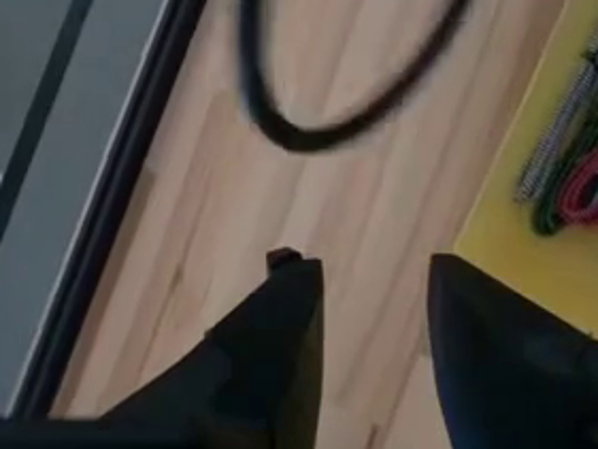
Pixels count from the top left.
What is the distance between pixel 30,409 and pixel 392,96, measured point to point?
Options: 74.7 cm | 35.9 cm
35.9 cm
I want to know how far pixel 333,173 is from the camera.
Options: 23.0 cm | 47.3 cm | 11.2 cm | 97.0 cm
47.3 cm
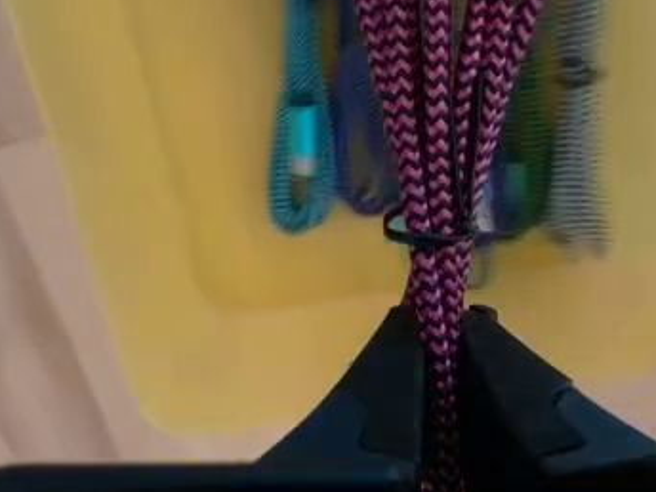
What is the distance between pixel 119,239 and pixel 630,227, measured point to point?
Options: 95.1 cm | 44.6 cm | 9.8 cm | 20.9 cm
20.9 cm
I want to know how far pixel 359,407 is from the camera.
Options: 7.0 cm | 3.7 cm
7.0 cm
